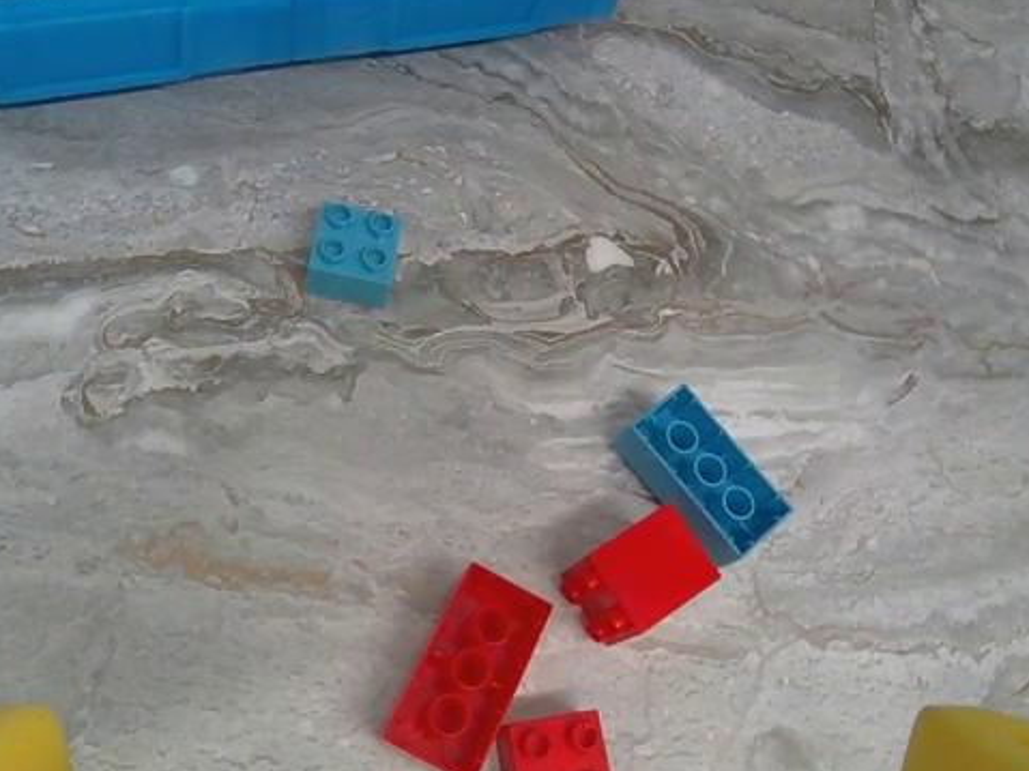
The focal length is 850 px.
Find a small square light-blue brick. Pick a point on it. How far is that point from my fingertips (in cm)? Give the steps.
Where the fingertips would meet: at (484, 754), depth ≈ 9.3 cm
Small square light-blue brick: at (357, 254), depth ≈ 32.1 cm
Forward = object depth − fingertip depth = 32.1 − 9.3 = 22.8 cm
Right of the fingertips ≈ -4.5 cm
Down from the fingertips ≈ -10.5 cm
Total distance = √(forward² + right² + down²) = √(22.8² + (-4.5)² + (-10.5)²) = 25.5 cm
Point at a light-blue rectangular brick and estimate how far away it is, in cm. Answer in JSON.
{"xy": [703, 475], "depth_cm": 32.5}
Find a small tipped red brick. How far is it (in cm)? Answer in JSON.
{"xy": [639, 572], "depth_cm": 28.6}
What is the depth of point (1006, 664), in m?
0.339
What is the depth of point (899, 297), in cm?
39.8
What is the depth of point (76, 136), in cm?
33.5
